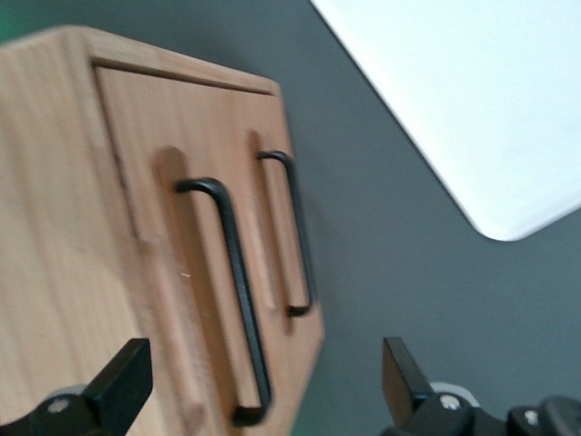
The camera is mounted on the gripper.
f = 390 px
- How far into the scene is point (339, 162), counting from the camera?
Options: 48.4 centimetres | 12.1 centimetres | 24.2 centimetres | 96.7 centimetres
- 48.4 centimetres
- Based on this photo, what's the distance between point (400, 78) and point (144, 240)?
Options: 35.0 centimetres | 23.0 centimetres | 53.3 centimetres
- 35.0 centimetres
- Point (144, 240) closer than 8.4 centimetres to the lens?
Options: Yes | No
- No
